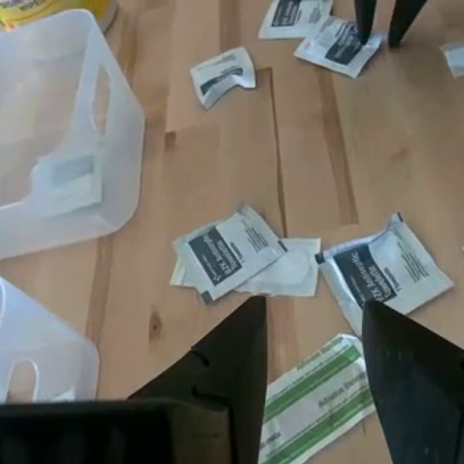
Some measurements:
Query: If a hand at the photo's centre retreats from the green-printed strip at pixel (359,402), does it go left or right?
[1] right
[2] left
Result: 2
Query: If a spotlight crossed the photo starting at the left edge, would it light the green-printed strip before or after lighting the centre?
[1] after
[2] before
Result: 1
